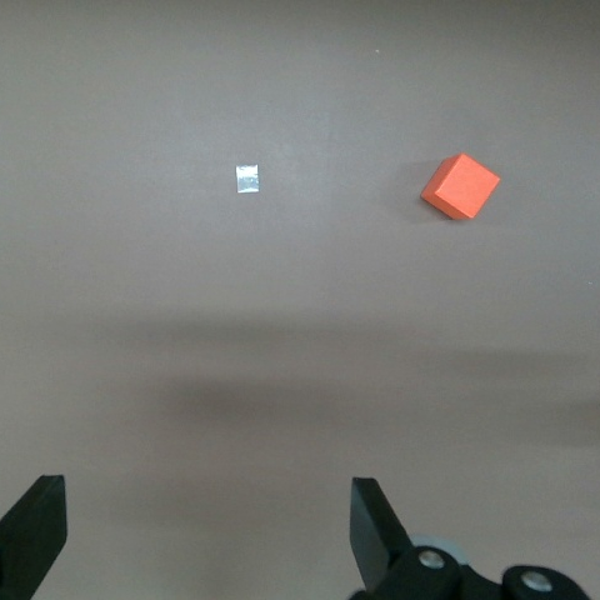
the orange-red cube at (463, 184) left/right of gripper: right
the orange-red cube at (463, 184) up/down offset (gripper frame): 16 centimetres up
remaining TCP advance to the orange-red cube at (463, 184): 35 centimetres
